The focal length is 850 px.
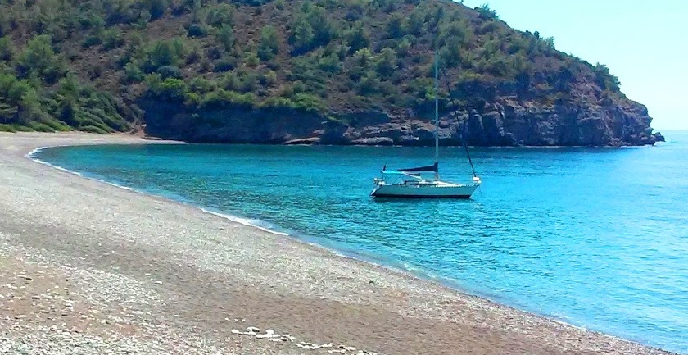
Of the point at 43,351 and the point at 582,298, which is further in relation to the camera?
the point at 582,298

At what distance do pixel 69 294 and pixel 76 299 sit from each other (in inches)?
15.0

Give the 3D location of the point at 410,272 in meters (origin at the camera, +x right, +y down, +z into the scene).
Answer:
(1.91, 2.77, 25.17)

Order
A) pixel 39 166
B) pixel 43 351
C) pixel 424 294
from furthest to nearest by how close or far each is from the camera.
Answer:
pixel 39 166
pixel 424 294
pixel 43 351

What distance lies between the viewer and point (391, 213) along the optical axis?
43.3 meters

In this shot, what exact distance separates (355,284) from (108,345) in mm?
9282

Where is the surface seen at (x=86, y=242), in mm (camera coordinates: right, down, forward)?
(-6812, 1720, 21998)

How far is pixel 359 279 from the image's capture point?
21343mm

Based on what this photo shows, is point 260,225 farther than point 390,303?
Yes

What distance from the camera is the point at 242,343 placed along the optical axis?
1344cm

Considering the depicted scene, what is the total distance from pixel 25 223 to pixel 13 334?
1301 centimetres

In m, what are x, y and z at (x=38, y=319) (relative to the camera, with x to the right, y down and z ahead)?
(-4.78, 2.23, 13.00)

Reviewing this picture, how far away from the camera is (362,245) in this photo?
30.9 m

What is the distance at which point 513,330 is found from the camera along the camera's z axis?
56.5ft

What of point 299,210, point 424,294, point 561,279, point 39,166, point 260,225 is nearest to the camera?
point 424,294

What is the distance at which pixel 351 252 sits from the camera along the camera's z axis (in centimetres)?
2869

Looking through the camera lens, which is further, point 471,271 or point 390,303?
point 471,271

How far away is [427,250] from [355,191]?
24.0 metres

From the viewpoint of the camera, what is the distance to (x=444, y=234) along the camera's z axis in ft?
117

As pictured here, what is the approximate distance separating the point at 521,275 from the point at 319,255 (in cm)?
624

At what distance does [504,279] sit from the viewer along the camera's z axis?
25.7m

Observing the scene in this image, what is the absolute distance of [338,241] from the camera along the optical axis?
31597 millimetres

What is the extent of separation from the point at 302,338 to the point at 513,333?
4749mm
